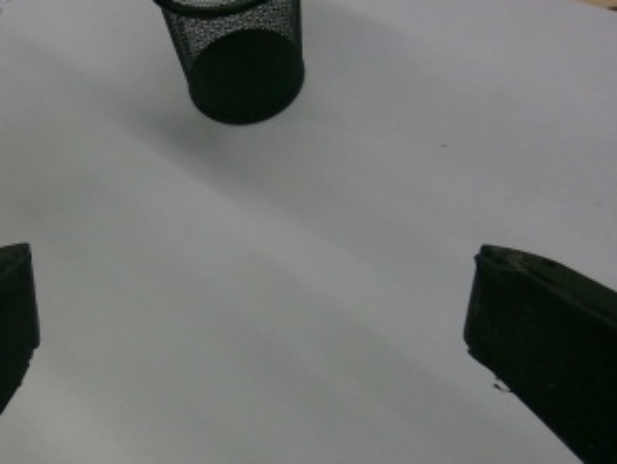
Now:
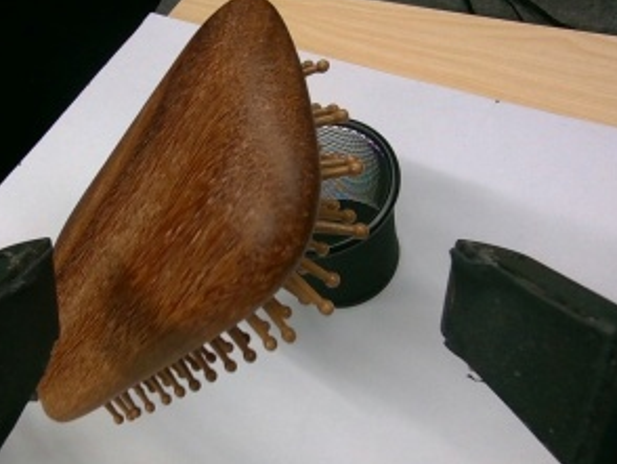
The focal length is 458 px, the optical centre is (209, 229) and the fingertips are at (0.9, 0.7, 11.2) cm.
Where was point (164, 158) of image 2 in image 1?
out of view
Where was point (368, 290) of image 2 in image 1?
[264, 108]
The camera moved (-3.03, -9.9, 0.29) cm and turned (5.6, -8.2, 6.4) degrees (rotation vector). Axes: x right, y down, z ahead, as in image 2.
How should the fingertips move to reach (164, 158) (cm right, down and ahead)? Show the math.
Same point in image 1: out of view, so can't triangulate
Depth: about 11.0 cm
Right of the camera = (x - centre x) * depth / focal length = (164 - 209) * 11.0 / 458 = -1.1 cm
Down from the camera = (y - centre y) * depth / focal length = (158 - 229) * 11.0 / 458 = -1.7 cm
Offset = (right, down, depth) - fingertips = (-1.1, -1.7, 11.0) - (0.9, 0.7, 11.2) = (-2.0, -2.4, -0.2) cm
Would closing now pinch that exact spot? no
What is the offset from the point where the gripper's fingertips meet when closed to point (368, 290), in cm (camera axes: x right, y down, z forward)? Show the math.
Same point in image 1: (264, 108)
Lens distortion: small
Corrected for the turn = (264, 108) rotated by (-5.6, 8.2, -6.4) degrees = (318, 143)
Disparity in y = 143 - 290 = -147 px
Pixels from centre = 143 - 229 = -86 px
Depth = (focal length * move down - pixels from centre * move ahead) / disparity = (458 * (-9.9) - (-86) * 0.29) / (-147) = (-4534.2 - (-24.94)) / (-147) = -4509.26 / (-147) = 30.7 cm
Right of the camera = (x - centre x) * depth / focal length = (368 - 209) * 30.7 / 458 = 10.7 cm
Down from the camera = (y - centre y) * depth / focal length = (290 - 229) * 30.7 / 458 = 4.1 cm
Offset = (right, down, depth) - fingertips = (10.7, 4.1, 30.7) - (0.9, 0.7, 11.2) = (9.8, 3.4, 19.5) cm
Would closing now pinch that exact spot? no
